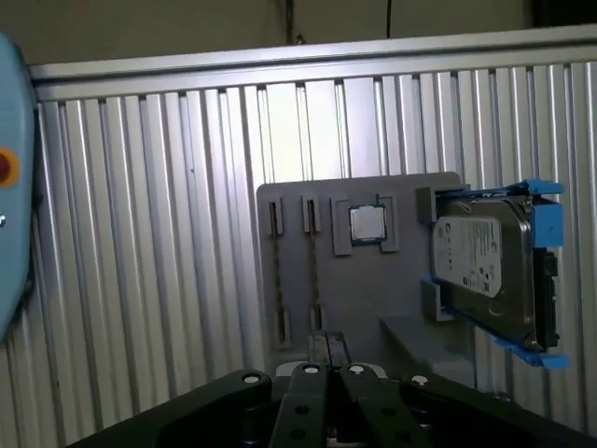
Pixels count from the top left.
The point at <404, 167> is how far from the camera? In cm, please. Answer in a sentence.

The distance from the camera to the point at <404, 167> is 37.7 cm.

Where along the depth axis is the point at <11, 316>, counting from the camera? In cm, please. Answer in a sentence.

From where the picture was taken, the point at <11, 316> is about 35.1 cm away.

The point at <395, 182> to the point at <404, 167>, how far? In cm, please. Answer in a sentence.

The estimated distance from the point at <404, 167> to the point at <395, 182> is 2.2 cm.

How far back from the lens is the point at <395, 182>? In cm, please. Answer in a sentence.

Looking through the camera, the point at <395, 182> is about 36.9 cm away.

